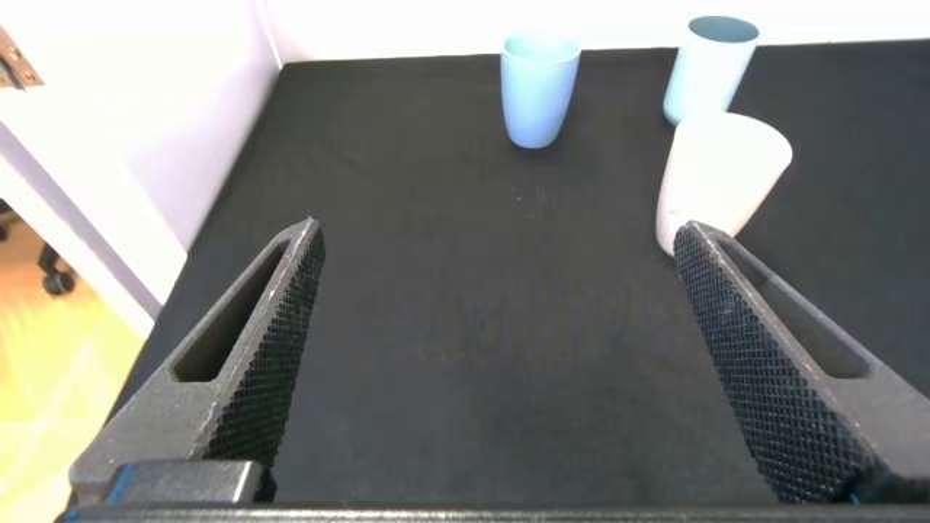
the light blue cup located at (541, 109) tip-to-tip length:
11 centimeters
